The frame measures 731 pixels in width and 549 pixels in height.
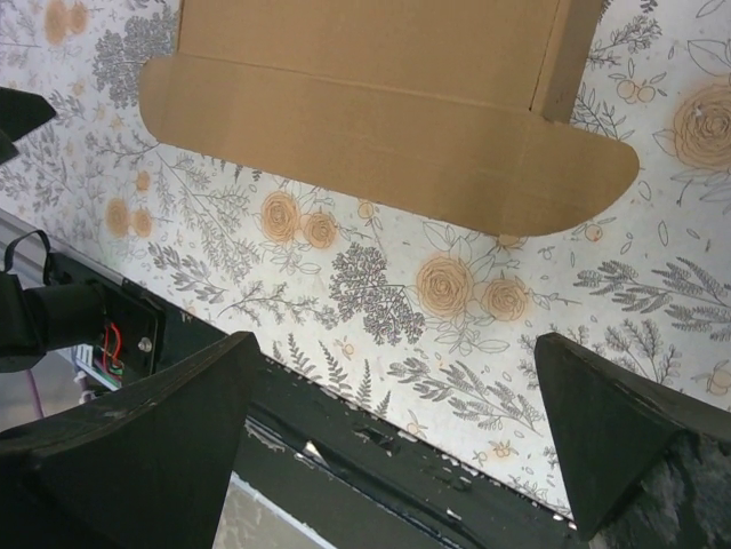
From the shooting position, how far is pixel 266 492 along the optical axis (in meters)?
0.423

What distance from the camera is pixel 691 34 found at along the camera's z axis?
0.769ft

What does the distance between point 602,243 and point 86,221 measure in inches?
19.96

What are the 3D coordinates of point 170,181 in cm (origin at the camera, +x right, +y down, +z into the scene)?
(-17.5, -8.4, 45.9)

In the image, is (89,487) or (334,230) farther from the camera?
(334,230)

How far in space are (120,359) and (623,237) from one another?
0.477 m

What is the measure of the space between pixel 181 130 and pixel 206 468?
0.285 meters

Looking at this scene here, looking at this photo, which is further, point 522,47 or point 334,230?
point 334,230

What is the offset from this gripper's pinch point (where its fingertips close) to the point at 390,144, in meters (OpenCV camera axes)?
(0.004, -0.088, 0.112)

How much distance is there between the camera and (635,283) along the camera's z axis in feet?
0.847

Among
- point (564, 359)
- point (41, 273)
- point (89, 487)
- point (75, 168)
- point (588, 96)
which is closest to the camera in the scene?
point (89, 487)

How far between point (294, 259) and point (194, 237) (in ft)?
0.378

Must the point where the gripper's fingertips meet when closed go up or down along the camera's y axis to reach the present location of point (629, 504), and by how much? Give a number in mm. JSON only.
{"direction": "down", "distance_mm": 22}

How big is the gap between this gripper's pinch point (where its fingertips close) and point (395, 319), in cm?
19.5

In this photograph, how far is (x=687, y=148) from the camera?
0.240 meters

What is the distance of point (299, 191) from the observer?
14.92 inches

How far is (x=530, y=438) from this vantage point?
29.8 cm

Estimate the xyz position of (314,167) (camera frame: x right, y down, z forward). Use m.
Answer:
(-0.028, -0.061, 0.285)

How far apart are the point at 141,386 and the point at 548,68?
8.09 inches

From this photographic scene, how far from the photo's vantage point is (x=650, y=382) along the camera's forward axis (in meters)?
0.098

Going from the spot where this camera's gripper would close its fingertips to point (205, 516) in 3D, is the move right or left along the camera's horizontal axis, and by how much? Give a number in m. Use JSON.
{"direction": "left", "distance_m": 0.045}

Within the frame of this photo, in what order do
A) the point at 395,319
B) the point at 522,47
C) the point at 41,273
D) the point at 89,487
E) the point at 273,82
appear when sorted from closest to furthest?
the point at 89,487
the point at 522,47
the point at 273,82
the point at 395,319
the point at 41,273

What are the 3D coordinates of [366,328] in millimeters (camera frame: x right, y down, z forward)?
(1, 39, 357)

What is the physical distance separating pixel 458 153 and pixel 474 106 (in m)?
0.023

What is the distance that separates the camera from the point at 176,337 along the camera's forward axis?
47.5cm

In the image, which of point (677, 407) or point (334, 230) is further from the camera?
point (334, 230)

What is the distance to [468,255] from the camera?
0.309 metres
